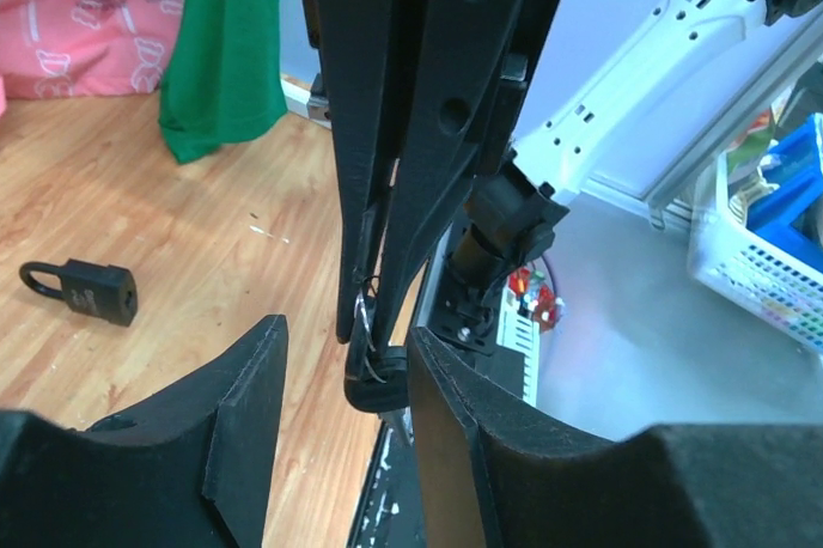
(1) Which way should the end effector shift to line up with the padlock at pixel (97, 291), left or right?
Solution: It's left for the padlock at pixel (97, 291).
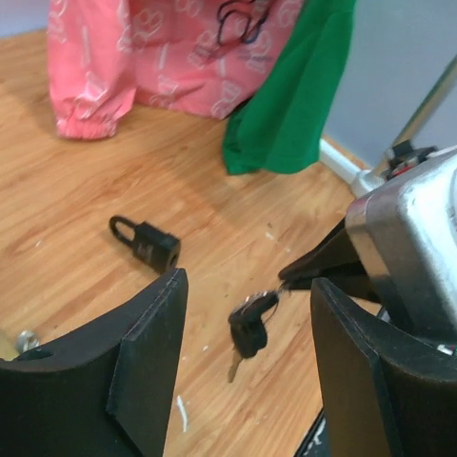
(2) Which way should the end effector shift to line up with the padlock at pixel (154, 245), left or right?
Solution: It's left for the padlock at pixel (154, 245).
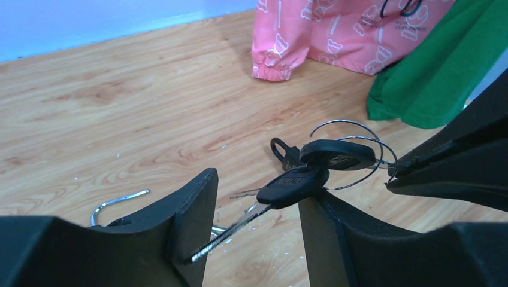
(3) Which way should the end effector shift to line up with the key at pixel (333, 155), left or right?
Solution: It's right for the key at pixel (333, 155).
